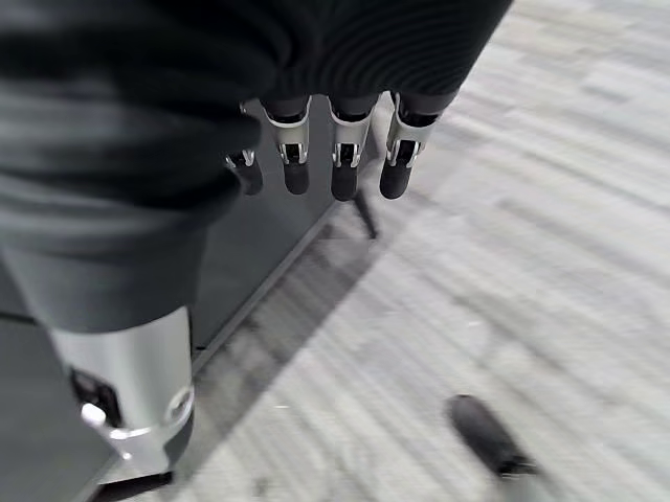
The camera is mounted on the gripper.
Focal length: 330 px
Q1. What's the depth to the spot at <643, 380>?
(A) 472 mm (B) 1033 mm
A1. A

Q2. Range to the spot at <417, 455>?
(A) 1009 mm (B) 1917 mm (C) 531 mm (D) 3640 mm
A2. C

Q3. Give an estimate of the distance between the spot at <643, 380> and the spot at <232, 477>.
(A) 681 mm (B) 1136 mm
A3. A

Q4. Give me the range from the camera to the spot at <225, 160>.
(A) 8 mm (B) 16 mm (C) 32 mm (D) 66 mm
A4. D

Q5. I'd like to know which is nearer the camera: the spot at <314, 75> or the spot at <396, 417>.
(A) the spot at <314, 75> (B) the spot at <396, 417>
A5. A

